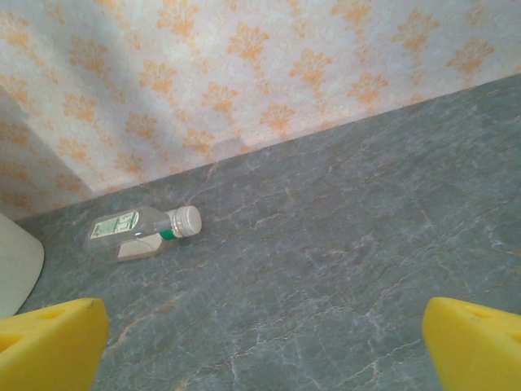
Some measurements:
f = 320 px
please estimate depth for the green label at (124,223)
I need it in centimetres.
Estimated at 43.5 centimetres.
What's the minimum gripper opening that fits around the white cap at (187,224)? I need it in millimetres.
The white cap at (187,224): about 38 millimetres.
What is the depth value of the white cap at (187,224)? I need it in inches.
Roughly 16.5 inches from the viewpoint.
